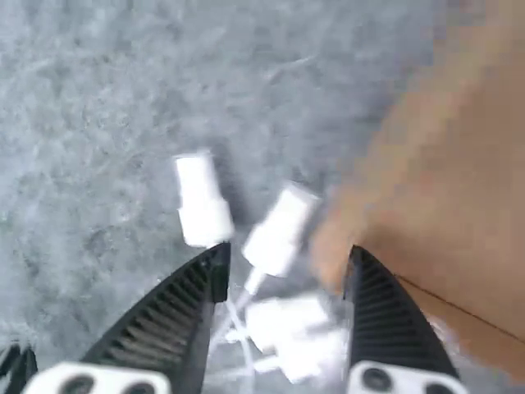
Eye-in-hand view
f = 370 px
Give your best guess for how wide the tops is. 2.1 cm
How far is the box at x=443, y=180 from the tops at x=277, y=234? 8.7 cm
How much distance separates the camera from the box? 18.6 cm
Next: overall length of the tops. 4.8 cm
